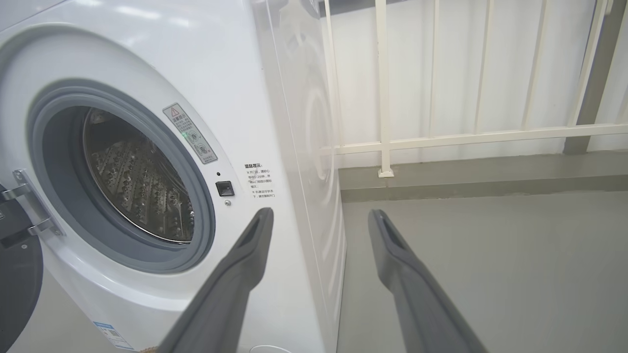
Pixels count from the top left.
Question: From where this photo was taken, how far away is the white railing at (385,98)? (in cm) Round it. Reply in plain English.
Answer: Close to 107 cm.

Question: is the camera less than 14 cm away from the spot at (272,135)
Write 1 for yes and 0 for no.
Answer: 0

Question: Guess how far the spot at (383,205) is from the lens. (in cm) Round it. Reply in plain English.
Answer: That's 111 cm.

Question: depth from camera for the spot at (228,107)
(in cm) Round it. Reply in plain English.
Answer: It's 26 cm away.

Question: Which of the spot at (150,39) and the spot at (395,113) is at the greater distance from the camera? Reply in plain English.
Answer: I think the spot at (395,113).

Question: How far from the camera would you say the spot at (372,23) is? (in cm) Round it. Reply in plain English.
Answer: I'd estimate 100 cm.

Question: Tell me how far it is between the white railing at (385,98) and the spot at (372,23). (in cm) Round it. Reply in plain English.
Answer: Just about 31 cm.

Question: How far is the spot at (383,205) away from the spot at (272,135)? (in cm) Round it. Reply in plain English.
Answer: They're about 92 cm apart.

